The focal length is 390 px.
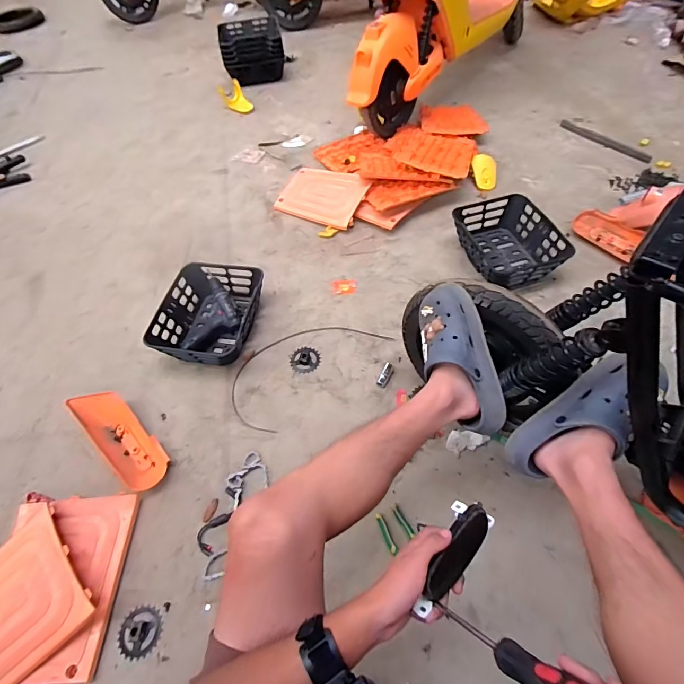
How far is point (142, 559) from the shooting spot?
33.69 inches

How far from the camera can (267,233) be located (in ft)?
4.777

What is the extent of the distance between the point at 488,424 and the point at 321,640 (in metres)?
0.418

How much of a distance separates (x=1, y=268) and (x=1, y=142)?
96.0 cm

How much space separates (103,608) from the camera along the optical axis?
2.614ft

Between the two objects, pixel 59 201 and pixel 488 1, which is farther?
pixel 488 1

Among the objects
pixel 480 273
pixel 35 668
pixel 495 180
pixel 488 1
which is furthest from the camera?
pixel 488 1

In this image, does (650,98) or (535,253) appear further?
(650,98)

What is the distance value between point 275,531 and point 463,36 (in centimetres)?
209.3

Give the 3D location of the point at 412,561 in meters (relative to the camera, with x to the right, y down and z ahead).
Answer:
(0.078, 0.241, 0.428)

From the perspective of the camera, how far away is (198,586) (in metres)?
0.821

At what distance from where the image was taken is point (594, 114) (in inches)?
69.38

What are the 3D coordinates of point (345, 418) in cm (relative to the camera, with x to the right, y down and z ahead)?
(1.0, 19.8, 100.7)

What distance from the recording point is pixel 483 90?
193.7 cm

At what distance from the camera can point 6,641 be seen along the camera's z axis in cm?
75.1

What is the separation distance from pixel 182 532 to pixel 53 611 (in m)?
0.254

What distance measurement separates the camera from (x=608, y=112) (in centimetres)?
175.4

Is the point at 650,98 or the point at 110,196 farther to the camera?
the point at 650,98

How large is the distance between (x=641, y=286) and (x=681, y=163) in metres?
1.634

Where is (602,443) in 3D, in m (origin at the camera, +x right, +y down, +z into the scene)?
(0.386, 0.150, 0.577)

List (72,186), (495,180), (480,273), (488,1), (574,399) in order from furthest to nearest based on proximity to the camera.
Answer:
(488,1) → (72,186) → (495,180) → (480,273) → (574,399)

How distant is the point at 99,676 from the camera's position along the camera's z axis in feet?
2.439

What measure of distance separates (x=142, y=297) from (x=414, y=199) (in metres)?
0.990
